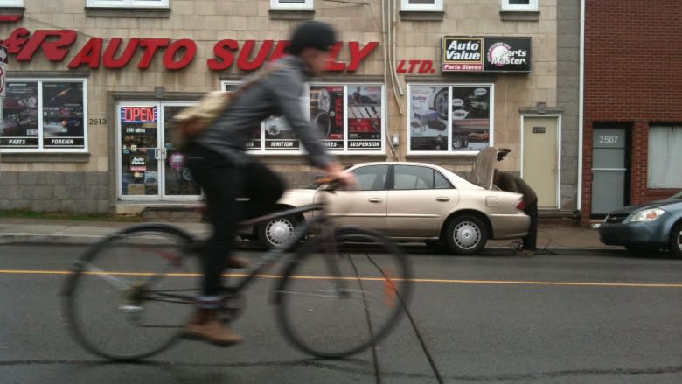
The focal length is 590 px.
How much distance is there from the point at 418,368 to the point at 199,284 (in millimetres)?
1468

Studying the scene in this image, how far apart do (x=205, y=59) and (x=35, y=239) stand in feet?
19.3

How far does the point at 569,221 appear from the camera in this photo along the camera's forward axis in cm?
1416

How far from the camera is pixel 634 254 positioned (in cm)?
1060

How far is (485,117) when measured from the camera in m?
14.3

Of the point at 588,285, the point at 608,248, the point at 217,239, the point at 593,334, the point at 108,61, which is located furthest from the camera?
the point at 108,61

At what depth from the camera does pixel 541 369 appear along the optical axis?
3.78 m

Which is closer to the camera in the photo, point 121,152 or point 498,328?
point 498,328

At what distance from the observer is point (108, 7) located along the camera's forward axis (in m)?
13.8

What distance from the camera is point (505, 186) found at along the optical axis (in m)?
10.7

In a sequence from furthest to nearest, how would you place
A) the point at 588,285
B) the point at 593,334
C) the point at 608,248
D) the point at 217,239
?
the point at 608,248 → the point at 588,285 → the point at 593,334 → the point at 217,239

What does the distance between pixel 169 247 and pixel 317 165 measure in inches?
41.4

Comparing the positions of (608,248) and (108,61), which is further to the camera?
(108,61)

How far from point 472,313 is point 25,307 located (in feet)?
12.5

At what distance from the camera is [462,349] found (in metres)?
4.18

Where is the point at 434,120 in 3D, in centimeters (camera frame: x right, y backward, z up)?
(224, -1429, 172)

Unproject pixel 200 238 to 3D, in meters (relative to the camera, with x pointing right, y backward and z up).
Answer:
(-0.84, -3.55, -0.28)

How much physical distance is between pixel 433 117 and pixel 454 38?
191 centimetres

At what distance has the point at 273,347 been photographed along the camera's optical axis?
4.06m

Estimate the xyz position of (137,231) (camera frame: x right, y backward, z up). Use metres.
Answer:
(-1.24, -3.62, -0.24)

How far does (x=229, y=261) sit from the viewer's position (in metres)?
3.46

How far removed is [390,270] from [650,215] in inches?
304

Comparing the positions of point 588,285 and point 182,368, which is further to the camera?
point 588,285
